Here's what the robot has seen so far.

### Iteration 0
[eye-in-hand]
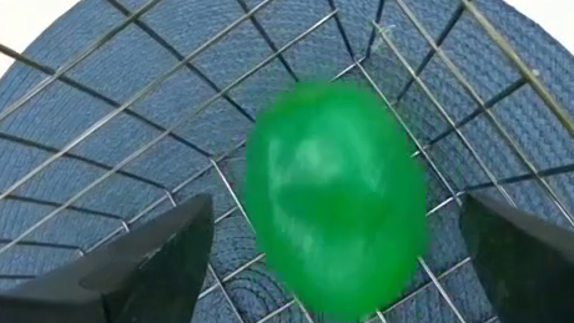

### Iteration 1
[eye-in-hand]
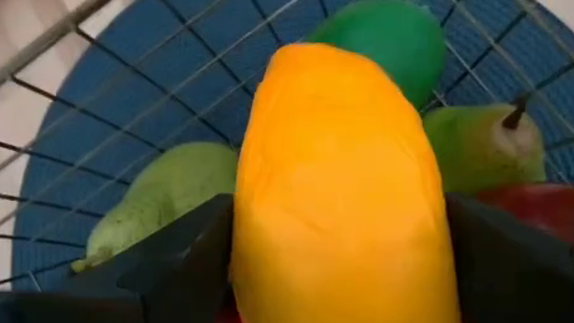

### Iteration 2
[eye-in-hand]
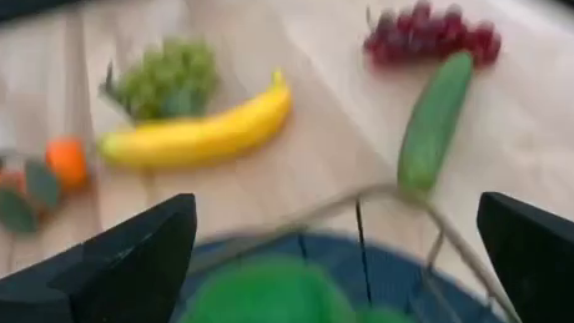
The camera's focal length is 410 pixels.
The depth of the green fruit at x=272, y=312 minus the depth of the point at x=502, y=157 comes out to -189 millimetres.
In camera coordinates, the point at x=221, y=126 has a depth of 346 millimetres.
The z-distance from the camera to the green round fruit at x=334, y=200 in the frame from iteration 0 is 118 millimetres.
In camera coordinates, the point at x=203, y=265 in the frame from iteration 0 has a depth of 99 millimetres.
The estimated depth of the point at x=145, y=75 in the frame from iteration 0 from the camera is 212 millimetres.
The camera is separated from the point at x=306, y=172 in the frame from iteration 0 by 116 millimetres.
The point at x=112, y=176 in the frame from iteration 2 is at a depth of 365 millimetres.
